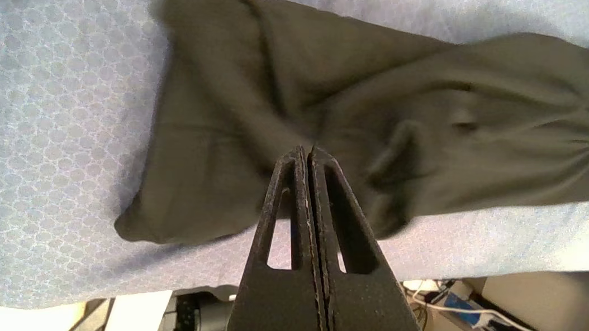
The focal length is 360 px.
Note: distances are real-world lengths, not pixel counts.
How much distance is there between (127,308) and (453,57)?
53.4 centimetres

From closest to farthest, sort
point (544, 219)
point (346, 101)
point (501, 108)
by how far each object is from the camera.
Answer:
point (346, 101) → point (501, 108) → point (544, 219)

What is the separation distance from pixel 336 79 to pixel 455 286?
1281 millimetres

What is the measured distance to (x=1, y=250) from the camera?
186 millimetres

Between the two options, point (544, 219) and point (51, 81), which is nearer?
point (51, 81)

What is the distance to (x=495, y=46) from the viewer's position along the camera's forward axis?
0.32 meters

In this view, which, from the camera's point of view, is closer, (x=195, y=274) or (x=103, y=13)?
(x=103, y=13)

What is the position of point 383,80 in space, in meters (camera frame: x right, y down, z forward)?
(0.063, -0.060, 0.264)

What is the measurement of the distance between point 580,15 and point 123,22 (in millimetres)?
447

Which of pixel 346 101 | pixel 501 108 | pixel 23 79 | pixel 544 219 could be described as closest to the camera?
pixel 23 79

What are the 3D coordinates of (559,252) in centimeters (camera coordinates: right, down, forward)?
(40.5, 13.4, 57.4)

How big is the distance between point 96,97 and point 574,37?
0.47 meters

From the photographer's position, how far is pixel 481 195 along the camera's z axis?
37.0 cm

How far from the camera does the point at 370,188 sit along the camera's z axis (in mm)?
294

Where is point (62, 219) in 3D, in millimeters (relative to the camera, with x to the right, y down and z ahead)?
(-129, 30, 192)

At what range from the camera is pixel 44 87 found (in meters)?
0.17

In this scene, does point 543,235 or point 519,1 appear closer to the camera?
point 519,1

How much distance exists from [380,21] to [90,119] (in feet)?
0.65

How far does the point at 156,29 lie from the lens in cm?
18.1

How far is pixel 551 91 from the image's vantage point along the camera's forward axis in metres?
0.36

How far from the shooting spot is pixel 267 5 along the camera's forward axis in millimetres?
201

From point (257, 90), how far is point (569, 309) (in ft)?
4.06

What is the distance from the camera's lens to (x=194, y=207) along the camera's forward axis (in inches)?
8.75
